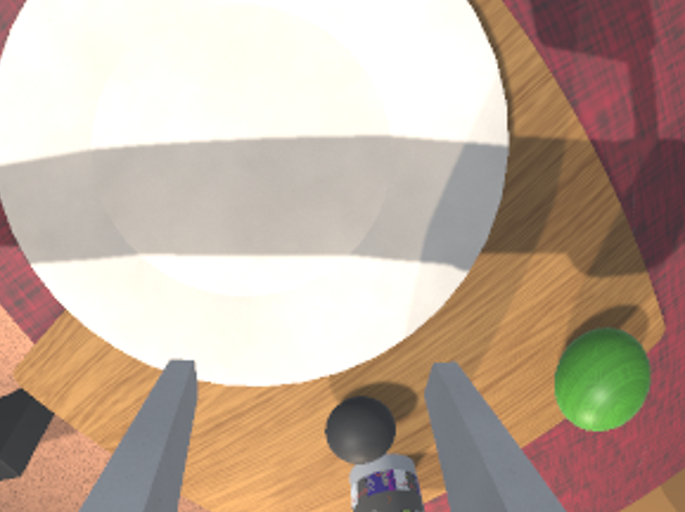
To get the tool pointing straight at the ball at column 361, row 430, which way do I go and by how much, in centimeters? Answer in JSON. Count right and up as positive.
Answer: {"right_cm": 3, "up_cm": -11}
If the jaws kept going straight ahead, would they pass within 3 cm of the plate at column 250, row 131? Answer in JSON.
Answer: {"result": false}
does the ball at column 603, row 380 fall within 30 cm of gripper tips
Answer in JSON.
Answer: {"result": true}
With 4 cm more along my pointing direction, would I still be short of the surface at column 280, row 257? Answer in JSON.
Answer: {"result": true}
how far sideways is the surface at column 280, row 257 from the tool tip
(in centimeters) Answer in JSON. Count right as positive.
Answer: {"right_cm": -1}
The surface at column 238, row 352, left or right of the fingertips, and how much, in centimeters? Answer in JSON. Count right as positive.
Answer: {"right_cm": -3}
In the approach direction, what's the distance between the fingertips and the plate, in centimeters? Answer in JSON.
Answer: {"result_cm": 10}
